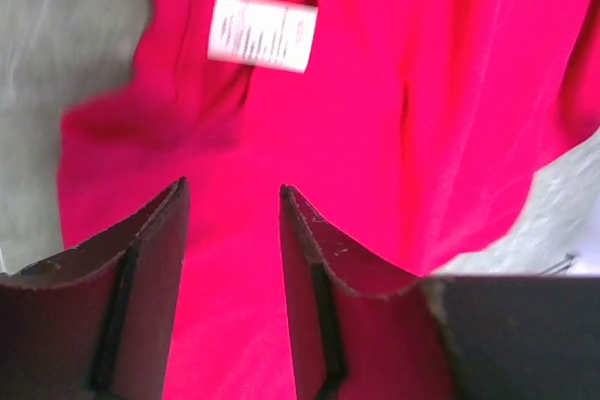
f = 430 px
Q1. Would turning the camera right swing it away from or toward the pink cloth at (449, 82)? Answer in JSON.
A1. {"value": "toward"}

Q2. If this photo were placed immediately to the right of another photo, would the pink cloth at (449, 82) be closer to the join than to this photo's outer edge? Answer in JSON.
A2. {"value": "no"}

